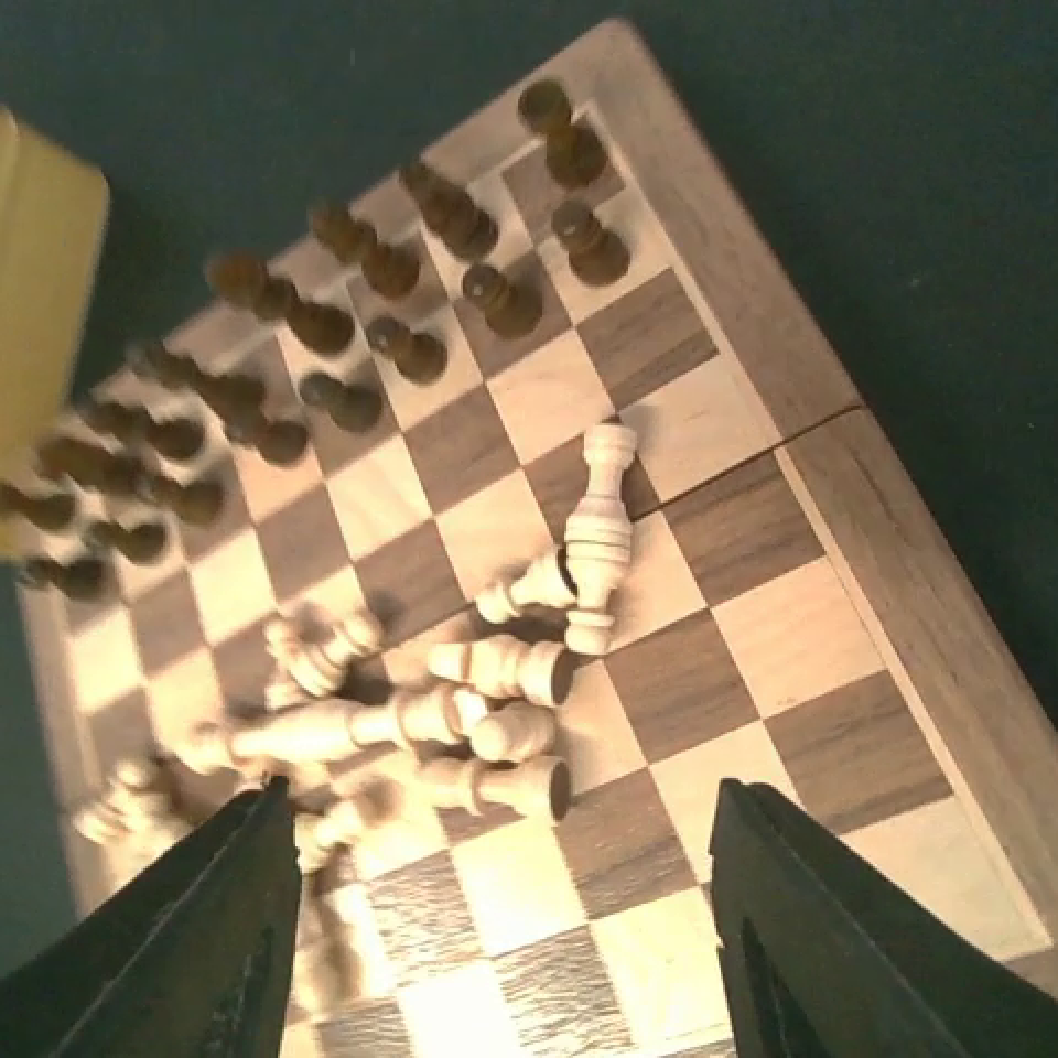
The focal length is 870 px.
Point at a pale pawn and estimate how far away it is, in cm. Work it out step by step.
Position in the image: (505, 666)
Edge pixels: (428, 656), (572, 676)
Apparent span = sqrt((572 - 428)^2 + (676 - 656)^2) = 145 px
True span: about 3.9 cm
Distance = focal length * true span / apparent span = 870 * 3.9 / 145 = 23.4 cm
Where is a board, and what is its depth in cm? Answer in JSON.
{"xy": [810, 649], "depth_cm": 20.3}
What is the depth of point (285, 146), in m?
0.340
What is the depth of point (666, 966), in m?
0.207
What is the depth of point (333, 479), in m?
0.272
